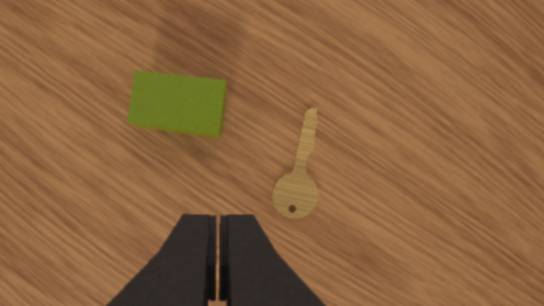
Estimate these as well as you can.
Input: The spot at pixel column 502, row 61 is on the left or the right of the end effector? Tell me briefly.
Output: right
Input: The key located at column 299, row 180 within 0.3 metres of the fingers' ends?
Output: yes
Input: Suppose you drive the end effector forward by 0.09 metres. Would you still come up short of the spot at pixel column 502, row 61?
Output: yes
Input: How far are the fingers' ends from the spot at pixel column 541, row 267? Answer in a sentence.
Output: That's about 0.233 metres.
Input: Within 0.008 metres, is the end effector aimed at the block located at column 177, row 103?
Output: no
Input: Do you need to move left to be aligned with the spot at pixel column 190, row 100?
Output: yes
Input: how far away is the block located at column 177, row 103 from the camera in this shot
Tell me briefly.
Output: 0.182 metres.
